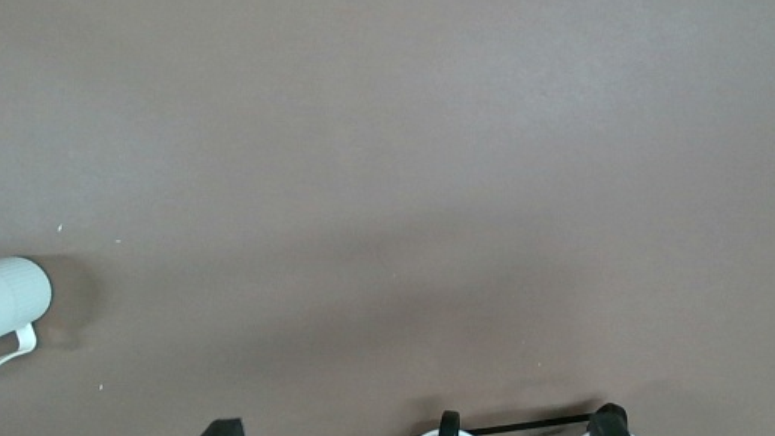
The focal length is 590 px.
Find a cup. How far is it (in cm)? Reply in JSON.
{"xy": [3, 300], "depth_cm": 57.2}
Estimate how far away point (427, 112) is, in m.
0.594
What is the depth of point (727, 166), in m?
0.587
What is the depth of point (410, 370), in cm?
63.1
